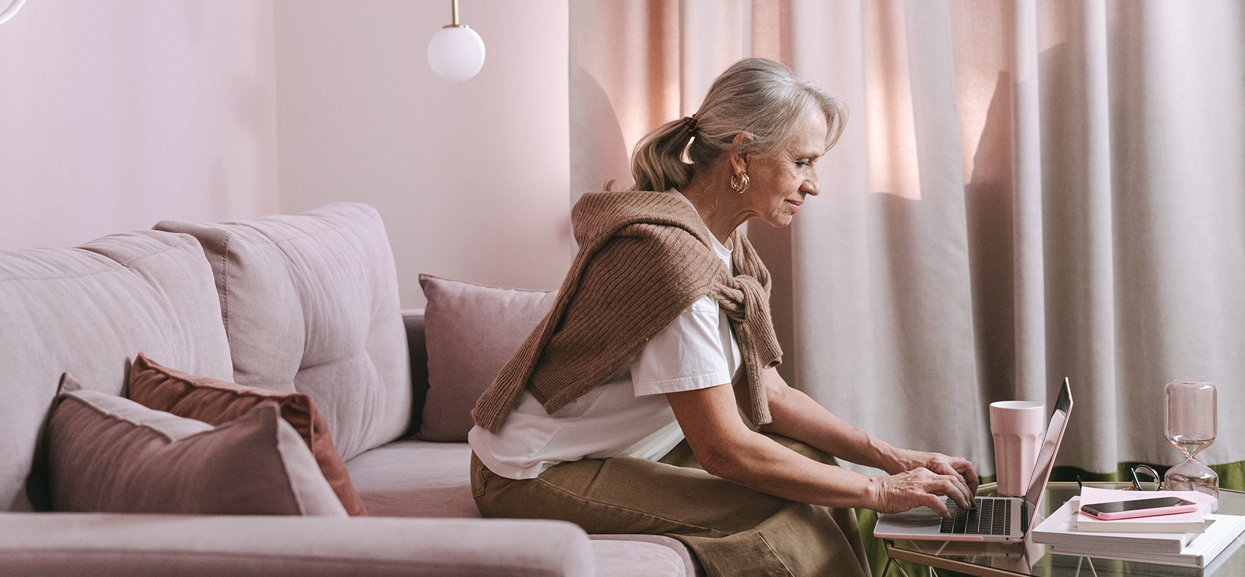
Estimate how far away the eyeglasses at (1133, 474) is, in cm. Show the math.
Opposite edges: (1074, 477), (1162, 477)
Physical size ≈ 13.4 cm
Size in the image = 1162 - 1074 = 88 px
Focal length ≈ 980 px
Depth = focal length · physical size / size in the image = 980 · 13.4 / 88 = 149.2 cm
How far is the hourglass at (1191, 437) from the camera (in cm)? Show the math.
Opposite edges: (1213, 383), (1213, 510)
Physical size ≈ 19.1 cm
Size in the image = 510 - 383 = 127 px
Depth = focal length · physical size / size in the image = 980 · 19.1 / 127 = 147.4 cm
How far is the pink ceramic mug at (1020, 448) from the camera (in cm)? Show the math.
Opposite edges: (1017, 400), (1017, 496)
Physical size ≈ 14.1 cm
Size in the image = 496 - 400 = 96 px
Depth = focal length · physical size / size in the image = 980 · 14.1 / 96 = 143.9 cm
